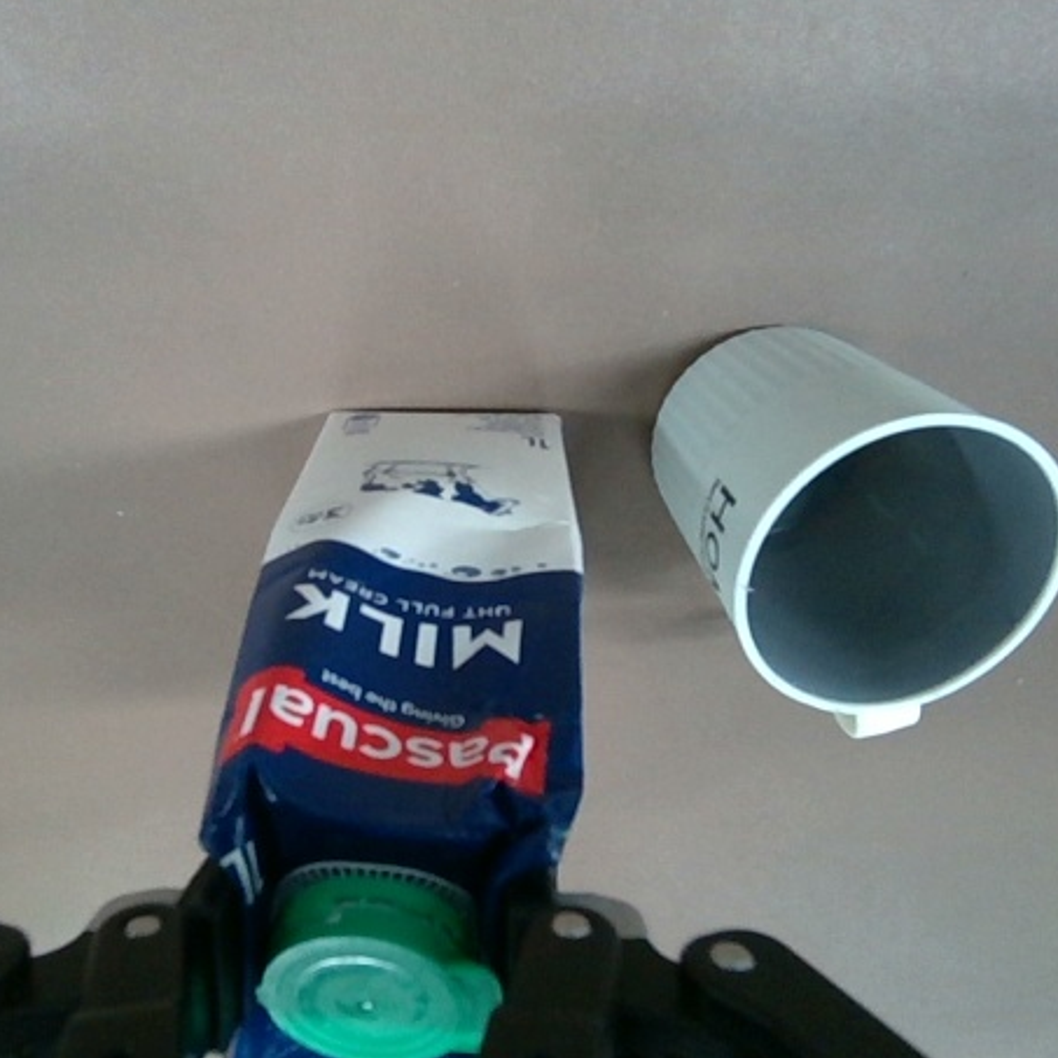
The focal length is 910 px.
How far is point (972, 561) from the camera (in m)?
0.232
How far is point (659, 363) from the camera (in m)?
0.283
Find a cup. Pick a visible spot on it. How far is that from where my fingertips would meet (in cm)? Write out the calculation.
Where the fingertips would meet: at (384, 887), depth ≈ 16.4 cm
Cup: at (879, 533), depth ≈ 26.8 cm
Ahead = object depth - fingertip depth = 26.8 - 16.4 = 10.4 cm
Right of the fingertips ≈ 14.0 cm
Down from the fingertips ≈ -6.6 cm
Straight-line distance = √(ahead² + right² + down²) = √(10.4² + 14.0² + (-6.6)²) = 18.6 cm
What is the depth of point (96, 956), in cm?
10.7
